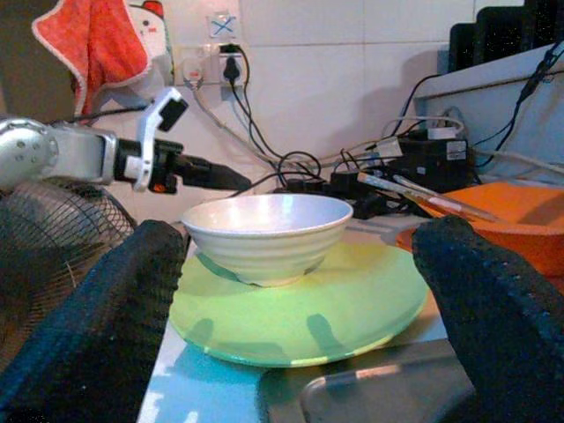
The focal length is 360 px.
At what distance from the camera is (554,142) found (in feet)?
1.750

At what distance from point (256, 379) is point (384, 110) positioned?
0.777 m

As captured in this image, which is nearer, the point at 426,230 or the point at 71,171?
the point at 426,230

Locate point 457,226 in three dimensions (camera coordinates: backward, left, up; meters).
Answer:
(-0.090, -0.045, -0.006)

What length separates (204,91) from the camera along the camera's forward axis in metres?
0.773

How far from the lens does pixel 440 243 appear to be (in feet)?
0.290

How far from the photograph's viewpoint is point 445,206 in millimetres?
375

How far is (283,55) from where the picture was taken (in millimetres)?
790

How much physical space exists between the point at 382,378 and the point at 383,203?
0.420 meters

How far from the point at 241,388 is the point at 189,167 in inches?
10.41

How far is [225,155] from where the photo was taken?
0.812 metres

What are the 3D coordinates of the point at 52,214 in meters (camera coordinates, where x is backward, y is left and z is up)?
(-0.444, 0.291, -0.013)

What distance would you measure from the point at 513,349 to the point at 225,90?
786 millimetres

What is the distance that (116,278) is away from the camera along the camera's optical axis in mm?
69

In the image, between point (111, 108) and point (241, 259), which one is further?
point (111, 108)

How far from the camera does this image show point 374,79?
844 mm

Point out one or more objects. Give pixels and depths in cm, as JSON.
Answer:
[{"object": "bowl", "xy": [264, 233], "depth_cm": 26.5}]
